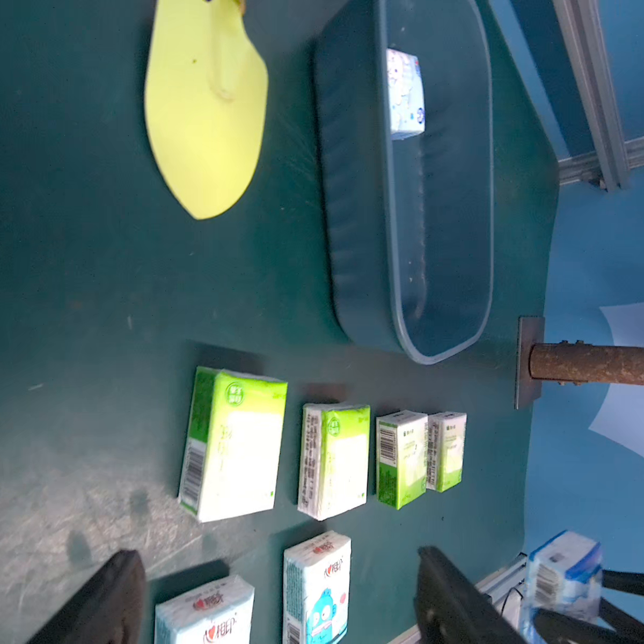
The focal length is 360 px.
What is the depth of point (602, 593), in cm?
25.0
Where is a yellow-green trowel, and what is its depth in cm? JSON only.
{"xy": [207, 70], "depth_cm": 19.0}
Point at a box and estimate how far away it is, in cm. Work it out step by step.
Position in the image: (232, 450)
Edge pixels: (187, 442), (278, 455)
Size in pixels = √((278 − 187)² + (455 − 442)²) = 92 px
Actual size ≈ 5.4 cm
Depth = focal length × actual size ÷ size in pixels = 360 × 5.4 ÷ 92 = 21.1 cm
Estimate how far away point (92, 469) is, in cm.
17.4
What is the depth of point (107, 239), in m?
0.173
